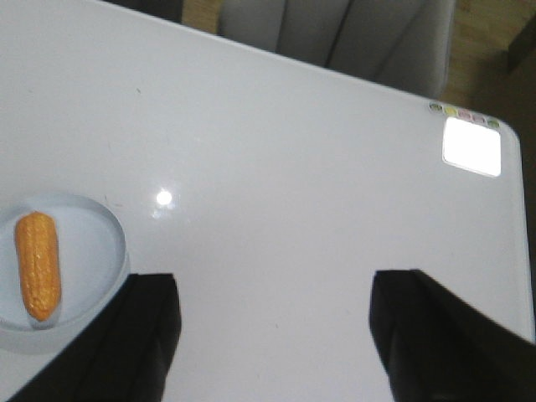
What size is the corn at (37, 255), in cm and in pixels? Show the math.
Actual span ≈ 13.0 cm
Endpoints: (33, 213), (45, 319)
Span in pixels = √((45 − 33)² + (319 − 213)²) = 107 px
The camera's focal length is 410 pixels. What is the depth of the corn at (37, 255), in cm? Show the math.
Distance from the camera = focal length × actual span / span in pixels = 410 × 13.0 / 107 = 49.8 cm
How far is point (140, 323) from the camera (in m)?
0.09
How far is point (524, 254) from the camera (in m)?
0.65
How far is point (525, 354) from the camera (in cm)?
7.4
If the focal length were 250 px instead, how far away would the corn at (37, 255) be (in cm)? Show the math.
Distance from the camera = focal length × actual span / span in pixels = 250 × 13.0 / 107 = 30.4 cm
